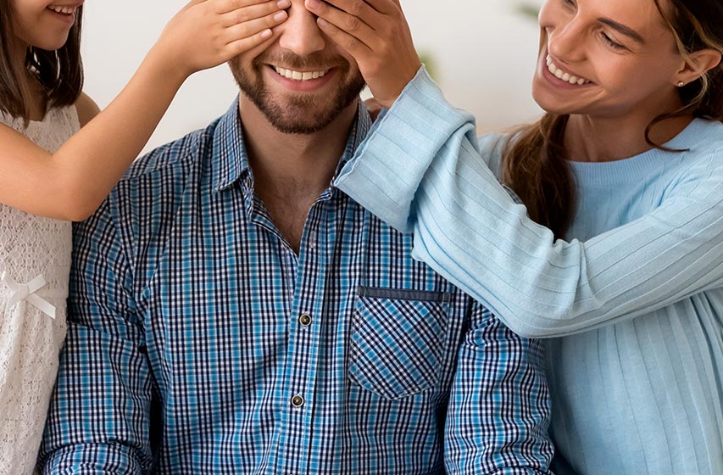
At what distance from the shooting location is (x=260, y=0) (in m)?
1.49

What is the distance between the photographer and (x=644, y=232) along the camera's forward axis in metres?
1.53

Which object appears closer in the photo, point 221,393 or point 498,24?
point 221,393

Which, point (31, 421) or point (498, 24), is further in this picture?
point (498, 24)

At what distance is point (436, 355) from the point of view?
1.63 meters

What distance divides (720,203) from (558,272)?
217 millimetres

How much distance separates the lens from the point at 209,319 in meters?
1.62

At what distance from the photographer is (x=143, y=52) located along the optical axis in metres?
4.89

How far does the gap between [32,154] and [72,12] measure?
0.87ft

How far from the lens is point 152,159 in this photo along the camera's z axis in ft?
5.63

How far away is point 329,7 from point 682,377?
1.98 feet

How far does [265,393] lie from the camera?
1.62m

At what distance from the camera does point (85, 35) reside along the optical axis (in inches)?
190

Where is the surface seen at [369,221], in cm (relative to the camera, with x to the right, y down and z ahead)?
(1, -2, 165)

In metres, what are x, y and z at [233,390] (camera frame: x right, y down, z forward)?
(-0.16, 0.18, 1.62)

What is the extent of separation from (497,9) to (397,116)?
3.68 metres

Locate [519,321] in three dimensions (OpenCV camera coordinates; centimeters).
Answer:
(18, 9, 150)

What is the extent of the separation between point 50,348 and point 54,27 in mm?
401

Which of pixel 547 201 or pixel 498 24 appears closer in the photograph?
pixel 547 201

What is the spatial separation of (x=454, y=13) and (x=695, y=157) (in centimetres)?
350

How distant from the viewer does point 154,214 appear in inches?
65.2

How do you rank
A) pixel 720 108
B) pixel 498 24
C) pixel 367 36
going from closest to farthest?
pixel 367 36
pixel 720 108
pixel 498 24

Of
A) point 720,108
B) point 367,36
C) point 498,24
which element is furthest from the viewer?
point 498,24
